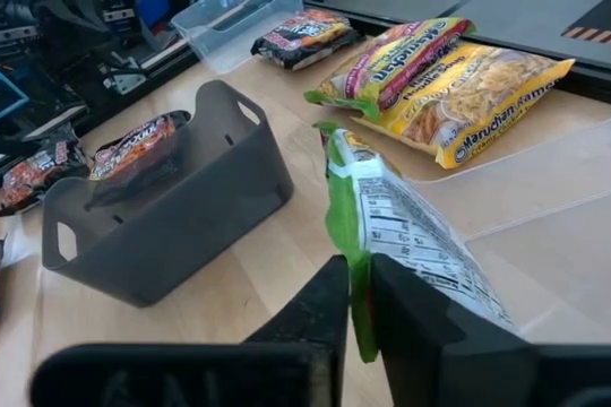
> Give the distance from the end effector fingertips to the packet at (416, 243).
0.020 m
